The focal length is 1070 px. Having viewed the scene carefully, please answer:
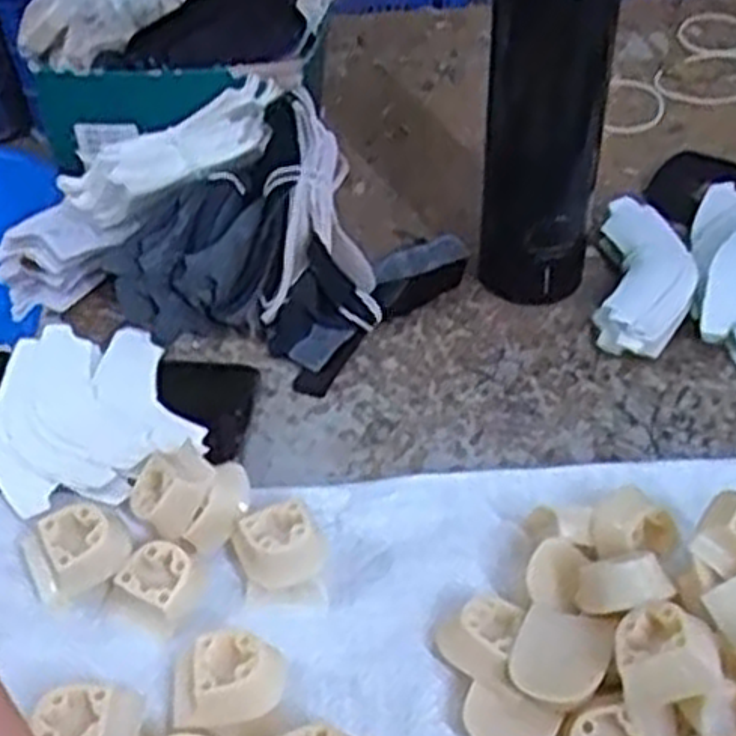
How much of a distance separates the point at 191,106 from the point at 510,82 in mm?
205

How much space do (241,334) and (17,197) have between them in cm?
39.5

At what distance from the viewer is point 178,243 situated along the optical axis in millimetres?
604

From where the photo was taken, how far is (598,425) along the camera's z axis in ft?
1.886

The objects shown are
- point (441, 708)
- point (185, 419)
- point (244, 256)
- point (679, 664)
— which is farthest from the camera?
point (244, 256)

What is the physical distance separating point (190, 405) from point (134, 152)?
6.65 inches

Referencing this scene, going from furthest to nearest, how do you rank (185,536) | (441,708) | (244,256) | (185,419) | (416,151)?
(416,151) > (244,256) > (185,419) > (185,536) > (441,708)

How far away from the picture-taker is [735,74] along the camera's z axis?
848mm

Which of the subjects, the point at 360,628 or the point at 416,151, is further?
the point at 416,151

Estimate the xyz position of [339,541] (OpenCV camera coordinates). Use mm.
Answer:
(-14, 85, 521)

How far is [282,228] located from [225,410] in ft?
0.362

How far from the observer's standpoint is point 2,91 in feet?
7.002

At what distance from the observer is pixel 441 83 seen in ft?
2.744

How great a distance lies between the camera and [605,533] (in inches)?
18.86

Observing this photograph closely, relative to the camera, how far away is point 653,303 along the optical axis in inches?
23.88

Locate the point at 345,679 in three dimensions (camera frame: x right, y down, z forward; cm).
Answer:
(-1.0, 13.6, 46.1)

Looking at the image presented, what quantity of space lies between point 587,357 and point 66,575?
0.308 m

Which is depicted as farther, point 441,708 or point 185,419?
point 185,419

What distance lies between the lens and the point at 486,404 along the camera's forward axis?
1.929ft

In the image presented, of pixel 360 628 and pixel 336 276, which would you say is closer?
pixel 360 628

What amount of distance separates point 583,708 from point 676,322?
0.900ft

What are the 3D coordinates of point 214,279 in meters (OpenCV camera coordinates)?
(-0.087, -0.050, 0.611)

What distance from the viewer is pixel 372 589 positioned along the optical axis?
1.602 feet
